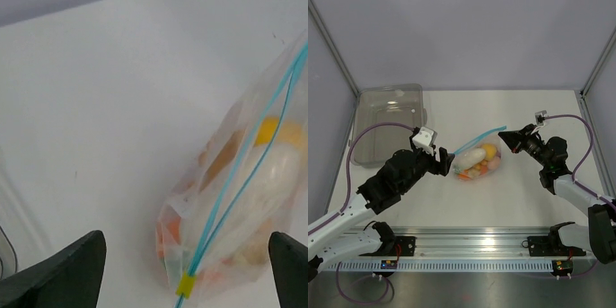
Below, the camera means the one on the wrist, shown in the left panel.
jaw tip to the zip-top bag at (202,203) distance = 0.141 m
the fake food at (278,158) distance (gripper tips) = 0.151 m
